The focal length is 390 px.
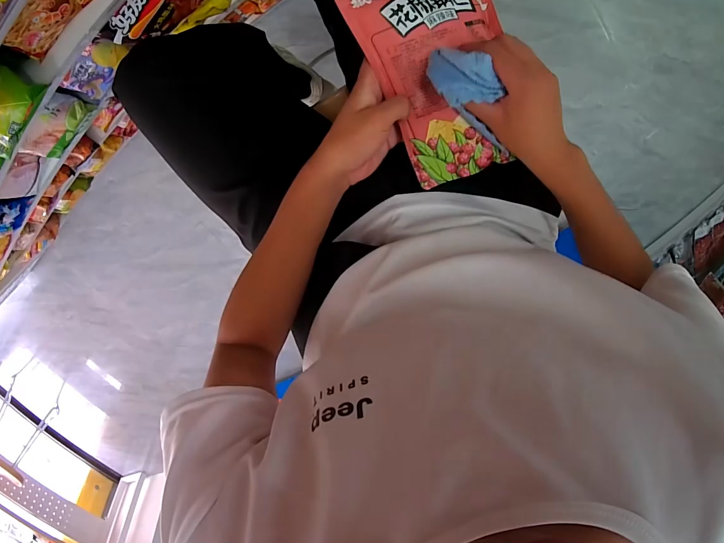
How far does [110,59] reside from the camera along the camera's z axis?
49.1 cm

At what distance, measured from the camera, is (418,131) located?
38.0 cm

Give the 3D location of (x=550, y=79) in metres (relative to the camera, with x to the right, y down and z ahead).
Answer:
(0.183, -0.177, 0.303)

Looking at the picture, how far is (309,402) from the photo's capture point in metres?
0.278

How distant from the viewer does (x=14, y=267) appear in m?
0.911

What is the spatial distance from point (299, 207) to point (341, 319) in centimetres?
11.5

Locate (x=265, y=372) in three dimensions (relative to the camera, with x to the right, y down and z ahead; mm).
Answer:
(-104, 111, 406)

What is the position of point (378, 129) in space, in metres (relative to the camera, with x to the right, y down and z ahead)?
(0.017, -0.131, 0.344)

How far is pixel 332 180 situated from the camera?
0.364m

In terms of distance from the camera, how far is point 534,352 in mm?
237

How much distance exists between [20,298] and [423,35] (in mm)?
2027

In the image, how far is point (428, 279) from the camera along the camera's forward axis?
0.333 metres

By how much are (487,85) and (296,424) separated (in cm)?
31.8

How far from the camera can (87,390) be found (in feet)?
5.871

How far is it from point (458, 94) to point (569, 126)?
1.054 metres

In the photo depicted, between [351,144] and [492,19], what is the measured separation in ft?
0.720

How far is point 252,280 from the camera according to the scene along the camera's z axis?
397mm

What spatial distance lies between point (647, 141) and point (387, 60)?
1.464m
